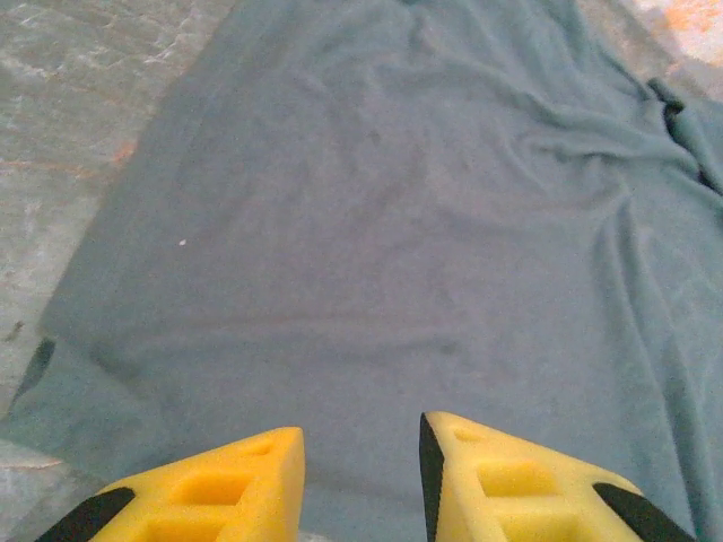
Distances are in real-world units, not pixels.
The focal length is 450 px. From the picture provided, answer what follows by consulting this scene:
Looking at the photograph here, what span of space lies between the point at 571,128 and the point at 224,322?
1.082 ft

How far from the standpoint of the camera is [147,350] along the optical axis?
0.201 metres

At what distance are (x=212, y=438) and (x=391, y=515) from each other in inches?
4.12

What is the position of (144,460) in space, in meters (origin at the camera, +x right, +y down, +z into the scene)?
(-0.092, 0.082, 0.192)

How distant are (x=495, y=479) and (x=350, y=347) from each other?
0.176 m

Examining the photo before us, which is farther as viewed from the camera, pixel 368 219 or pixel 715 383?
pixel 715 383

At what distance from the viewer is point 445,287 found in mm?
283

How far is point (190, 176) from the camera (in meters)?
0.226

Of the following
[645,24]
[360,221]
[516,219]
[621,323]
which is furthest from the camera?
[645,24]

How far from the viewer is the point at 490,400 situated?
11.02 inches

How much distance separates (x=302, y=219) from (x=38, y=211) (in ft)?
0.402

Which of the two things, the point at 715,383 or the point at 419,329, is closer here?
the point at 419,329

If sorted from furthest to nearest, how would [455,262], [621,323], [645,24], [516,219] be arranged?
[645,24] > [621,323] > [516,219] > [455,262]

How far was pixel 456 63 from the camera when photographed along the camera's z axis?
331 mm

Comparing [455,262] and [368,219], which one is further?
[455,262]

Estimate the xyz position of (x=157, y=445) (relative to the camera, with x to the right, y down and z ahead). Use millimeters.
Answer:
(-88, 77, 195)

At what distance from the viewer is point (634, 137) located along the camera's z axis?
41.9cm

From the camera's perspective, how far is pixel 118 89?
0.719ft

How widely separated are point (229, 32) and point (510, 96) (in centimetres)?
21.8

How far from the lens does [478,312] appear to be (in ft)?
0.953

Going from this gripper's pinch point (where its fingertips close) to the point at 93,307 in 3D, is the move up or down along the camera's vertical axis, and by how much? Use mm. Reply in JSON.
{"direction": "up", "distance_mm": 19}

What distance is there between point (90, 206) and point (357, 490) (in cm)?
19.2

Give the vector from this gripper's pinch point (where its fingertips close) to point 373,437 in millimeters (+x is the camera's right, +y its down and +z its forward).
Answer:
(8, 55, 147)

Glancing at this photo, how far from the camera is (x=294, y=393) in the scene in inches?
8.92

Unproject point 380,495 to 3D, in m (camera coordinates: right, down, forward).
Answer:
(0.013, 0.119, 0.235)

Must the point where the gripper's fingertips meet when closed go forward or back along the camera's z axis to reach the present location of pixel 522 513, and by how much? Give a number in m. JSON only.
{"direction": "back", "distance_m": 0.036}

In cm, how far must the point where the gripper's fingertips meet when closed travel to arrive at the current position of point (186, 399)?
13.8
